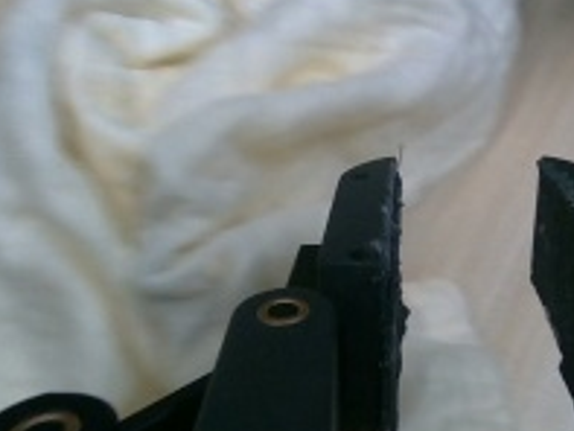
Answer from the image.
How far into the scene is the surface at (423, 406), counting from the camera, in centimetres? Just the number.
15.4
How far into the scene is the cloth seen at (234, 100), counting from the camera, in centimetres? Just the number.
14.8
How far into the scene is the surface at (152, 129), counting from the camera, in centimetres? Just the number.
14.9
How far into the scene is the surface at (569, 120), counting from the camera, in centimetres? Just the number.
19.3
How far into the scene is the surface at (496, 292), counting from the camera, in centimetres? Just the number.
16.8
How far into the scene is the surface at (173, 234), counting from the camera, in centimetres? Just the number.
14.7
